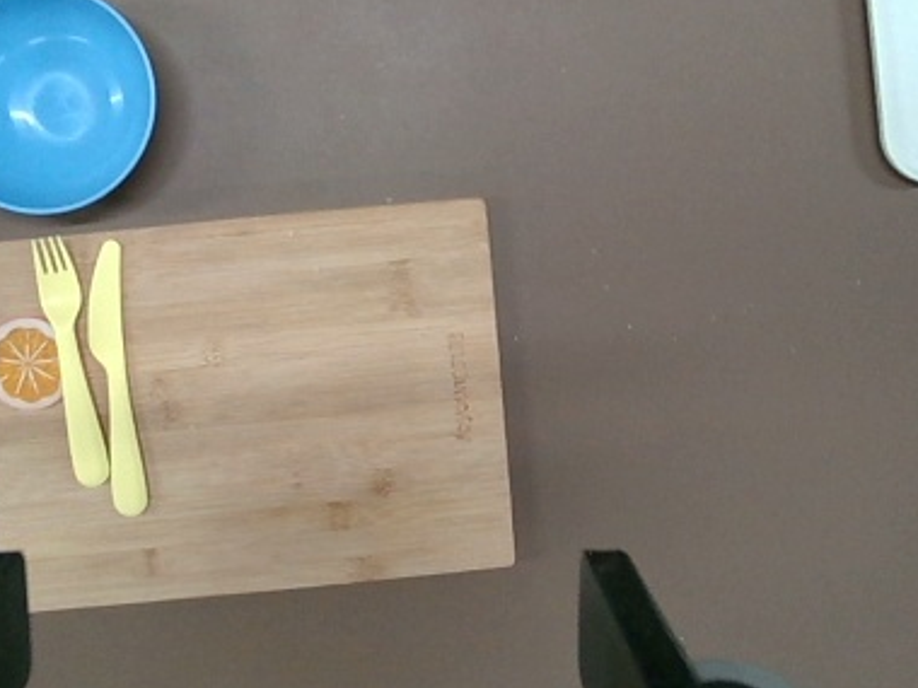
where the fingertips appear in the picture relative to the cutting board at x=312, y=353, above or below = Below.
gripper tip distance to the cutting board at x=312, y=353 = 423 millimetres.
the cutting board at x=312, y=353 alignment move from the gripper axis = 23 millimetres to the left, 59 millimetres down.
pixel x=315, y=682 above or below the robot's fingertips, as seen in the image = Below.
